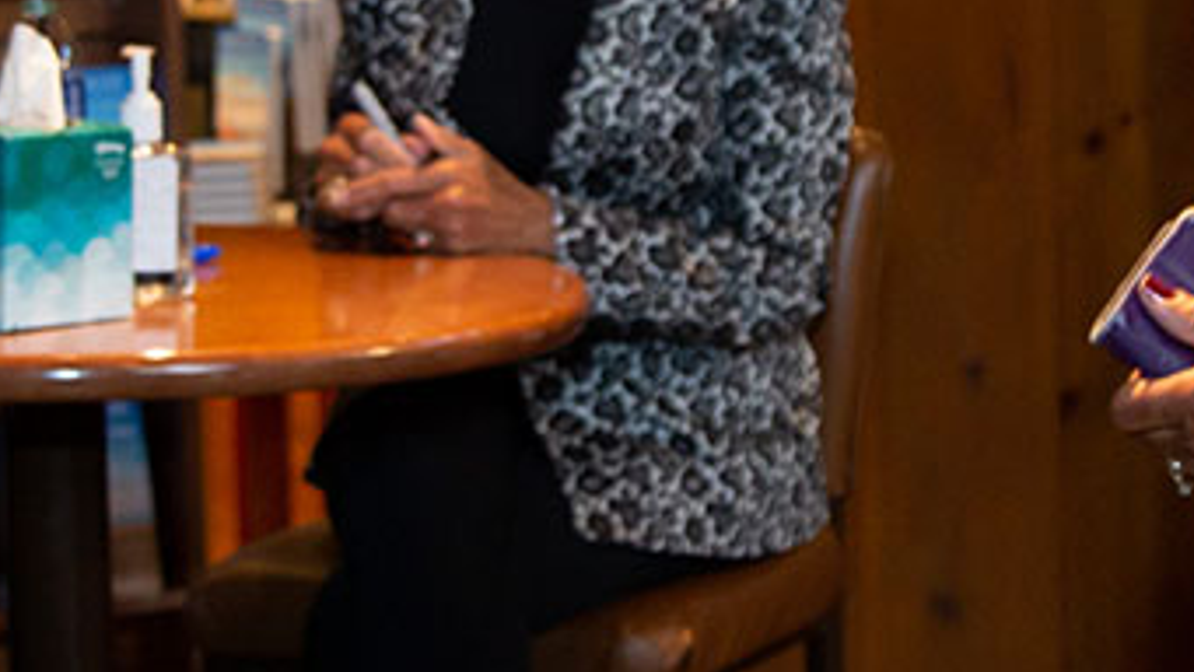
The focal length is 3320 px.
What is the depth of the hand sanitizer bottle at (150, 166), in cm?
260.4
